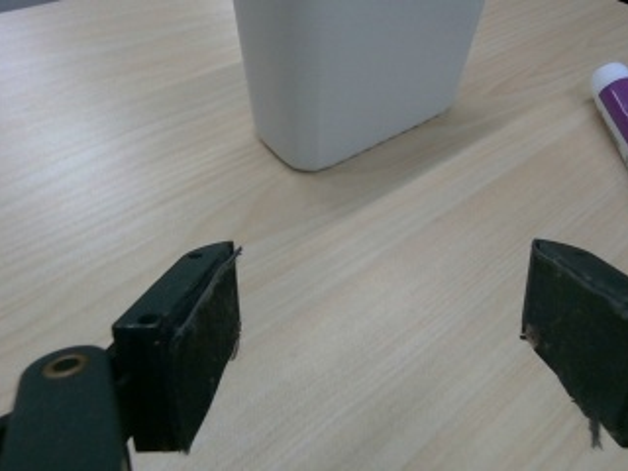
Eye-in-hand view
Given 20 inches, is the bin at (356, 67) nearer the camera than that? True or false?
True
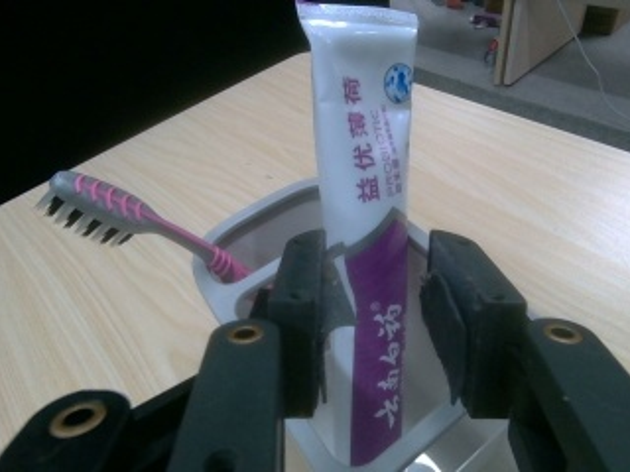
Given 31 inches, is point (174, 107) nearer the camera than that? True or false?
True
